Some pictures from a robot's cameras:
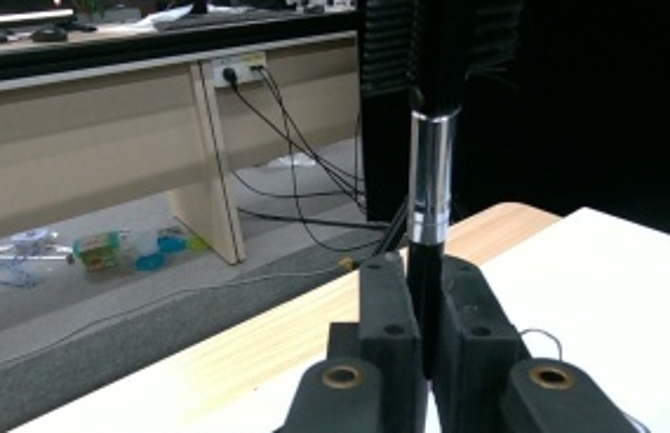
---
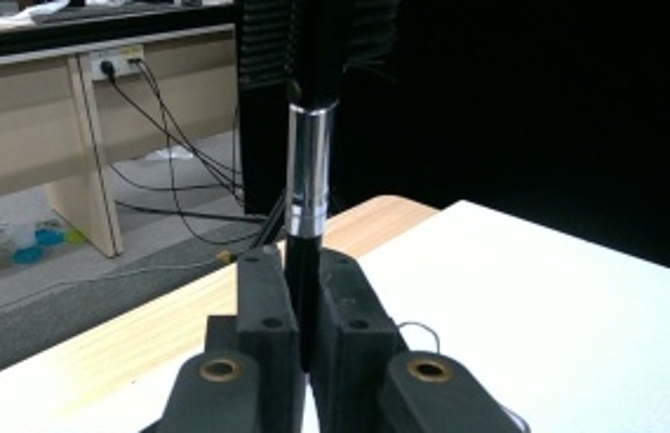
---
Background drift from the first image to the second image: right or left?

left

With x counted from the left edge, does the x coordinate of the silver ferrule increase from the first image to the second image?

no

